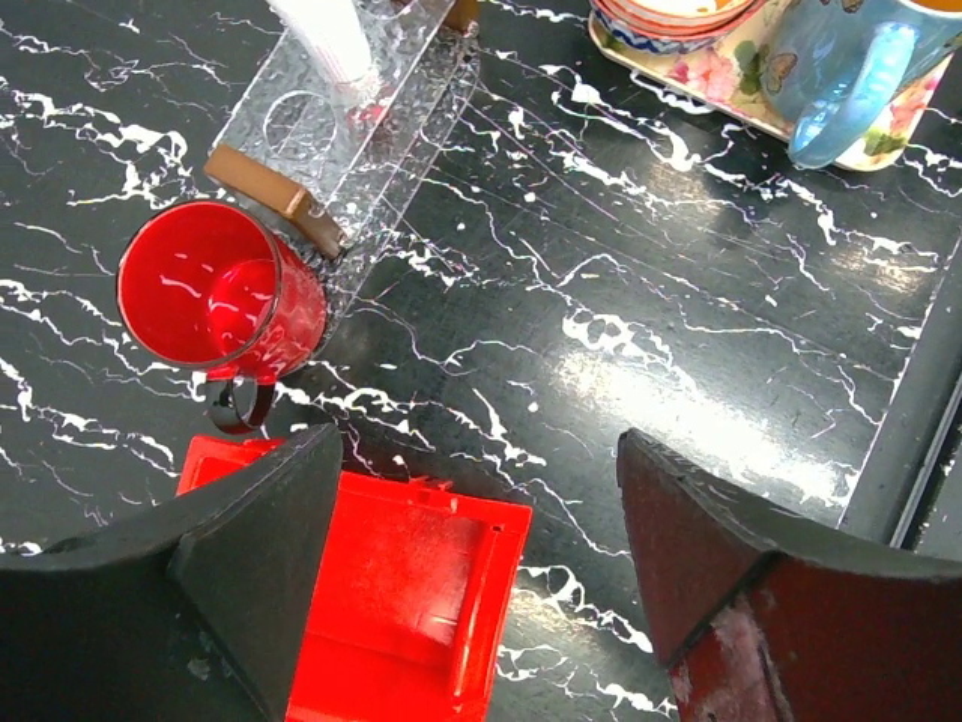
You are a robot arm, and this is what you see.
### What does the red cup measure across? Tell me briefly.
Maybe 10.8cm.

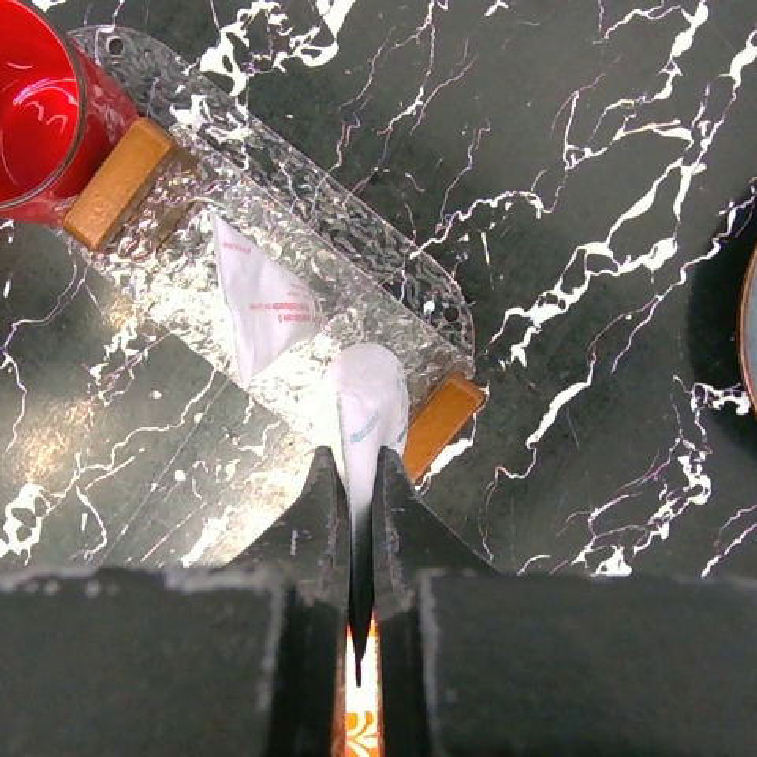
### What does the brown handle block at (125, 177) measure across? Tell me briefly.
Maybe 2.0cm.

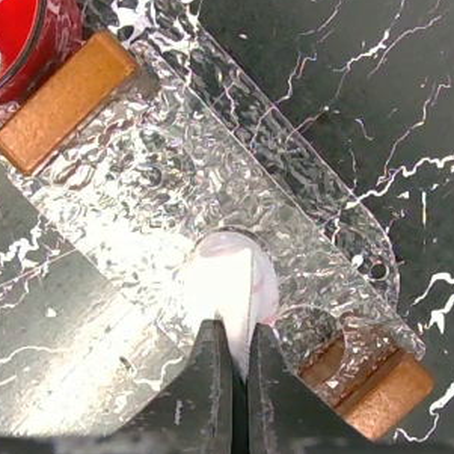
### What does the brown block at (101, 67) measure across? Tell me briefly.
Maybe 1.8cm.

